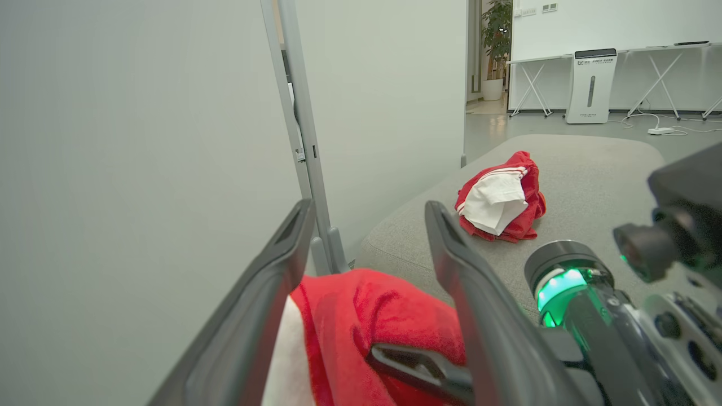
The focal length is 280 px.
| closer to viewer the spot at pixel <276, 52> vs the spot at pixel <584, 115> | the spot at pixel <276, 52> |
| viewer distance to the spot at pixel <378, 341> | 110 millimeters |
| camera-nearest of the spot at pixel <638, 131> and the spot at pixel <84, 95> | the spot at pixel <84, 95> |
| nearest to cam (the spot at pixel <145, 391>|the spot at pixel <584, 317>) | the spot at pixel <584, 317> |
| line length the spot at pixel <145, 391> to the spot at pixel <276, 52> | 788 millimeters |
| real distance the spot at pixel <378, 341> to the spot at pixel <84, 95> | 578 millimeters |
| est. distance the spot at pixel <638, 131> to the spot at pixel <584, 317> | 3317 millimeters |
